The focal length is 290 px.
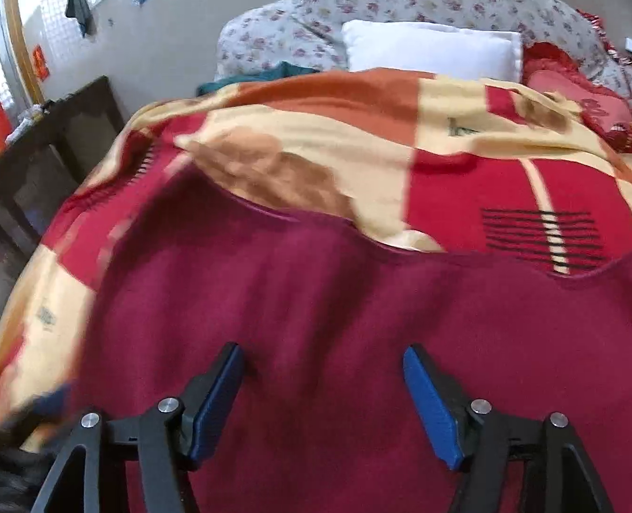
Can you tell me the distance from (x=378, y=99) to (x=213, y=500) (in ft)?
1.267

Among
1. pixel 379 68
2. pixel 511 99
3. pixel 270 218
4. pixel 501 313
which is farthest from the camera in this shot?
pixel 379 68

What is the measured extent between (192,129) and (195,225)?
225 mm

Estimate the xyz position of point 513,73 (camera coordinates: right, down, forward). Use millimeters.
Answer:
(422, -406, 425)

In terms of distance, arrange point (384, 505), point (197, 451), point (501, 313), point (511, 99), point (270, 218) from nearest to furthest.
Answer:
point (197, 451)
point (384, 505)
point (501, 313)
point (270, 218)
point (511, 99)

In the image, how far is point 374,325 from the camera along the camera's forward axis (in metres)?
0.122

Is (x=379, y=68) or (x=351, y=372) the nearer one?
(x=351, y=372)

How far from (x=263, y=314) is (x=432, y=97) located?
31.6cm

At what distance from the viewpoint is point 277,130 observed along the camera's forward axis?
0.274 metres

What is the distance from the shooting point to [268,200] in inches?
8.67

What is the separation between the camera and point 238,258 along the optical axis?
0.152 m

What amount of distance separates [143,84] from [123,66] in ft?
0.613

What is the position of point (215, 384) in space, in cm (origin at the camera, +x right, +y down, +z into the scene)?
(-3.3, 4.1, 8.4)

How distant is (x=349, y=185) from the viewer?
9.50 inches

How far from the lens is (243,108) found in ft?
1.023

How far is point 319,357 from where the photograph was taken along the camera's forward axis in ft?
0.383

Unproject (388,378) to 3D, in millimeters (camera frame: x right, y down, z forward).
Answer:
(30, 51, 111)

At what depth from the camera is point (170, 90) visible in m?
1.102

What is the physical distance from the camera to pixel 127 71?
1027 mm

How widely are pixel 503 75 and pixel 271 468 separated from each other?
2.318 feet

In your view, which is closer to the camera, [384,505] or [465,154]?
[384,505]

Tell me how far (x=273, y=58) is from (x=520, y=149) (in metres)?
0.649
